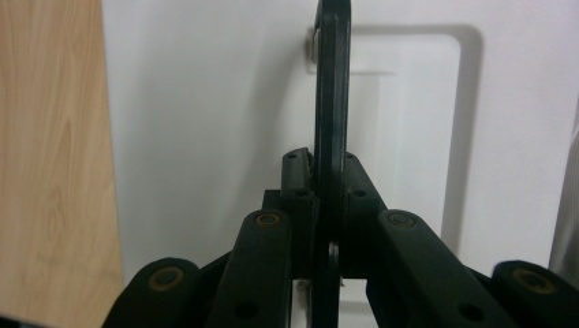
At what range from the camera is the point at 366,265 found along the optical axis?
80 millimetres

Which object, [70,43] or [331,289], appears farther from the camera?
[70,43]

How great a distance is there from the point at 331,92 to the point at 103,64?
30.1cm

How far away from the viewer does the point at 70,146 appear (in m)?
0.307

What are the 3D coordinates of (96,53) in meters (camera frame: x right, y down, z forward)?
(-0.190, -0.109, 0.291)

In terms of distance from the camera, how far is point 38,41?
0.290 m

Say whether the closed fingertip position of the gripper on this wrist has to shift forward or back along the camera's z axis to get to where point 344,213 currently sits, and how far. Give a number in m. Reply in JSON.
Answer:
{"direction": "back", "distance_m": 0.033}

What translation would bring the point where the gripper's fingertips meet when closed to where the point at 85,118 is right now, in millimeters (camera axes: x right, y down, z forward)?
(-219, -53, 189)

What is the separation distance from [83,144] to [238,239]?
315mm

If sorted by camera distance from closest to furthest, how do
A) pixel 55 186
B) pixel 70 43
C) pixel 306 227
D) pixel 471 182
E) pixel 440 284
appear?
pixel 440 284
pixel 306 227
pixel 471 182
pixel 70 43
pixel 55 186

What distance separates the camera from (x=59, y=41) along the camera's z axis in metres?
0.290

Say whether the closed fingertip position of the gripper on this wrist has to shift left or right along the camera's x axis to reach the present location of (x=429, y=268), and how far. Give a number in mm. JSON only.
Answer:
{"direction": "right", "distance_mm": 16}

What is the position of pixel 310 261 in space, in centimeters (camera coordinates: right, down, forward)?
(0.6, 2.6, 7.8)

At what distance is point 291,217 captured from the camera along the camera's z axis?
7.8 centimetres

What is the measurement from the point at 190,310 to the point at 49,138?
0.346 m

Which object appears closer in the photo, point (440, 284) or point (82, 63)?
point (440, 284)

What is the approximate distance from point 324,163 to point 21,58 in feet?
1.197

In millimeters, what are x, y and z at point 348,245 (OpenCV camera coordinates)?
(16, 22, 80)

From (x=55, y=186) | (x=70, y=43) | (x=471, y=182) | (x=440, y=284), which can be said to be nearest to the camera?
(x=440, y=284)

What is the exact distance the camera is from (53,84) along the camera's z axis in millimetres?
297

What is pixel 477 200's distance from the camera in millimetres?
190

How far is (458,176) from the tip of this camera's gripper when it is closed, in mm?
126

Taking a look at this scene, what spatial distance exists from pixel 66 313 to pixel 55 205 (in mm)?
130

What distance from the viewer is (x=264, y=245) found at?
0.213 ft

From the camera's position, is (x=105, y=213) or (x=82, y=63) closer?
(x=82, y=63)

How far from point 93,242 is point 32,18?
234 mm

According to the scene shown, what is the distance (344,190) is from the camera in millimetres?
82
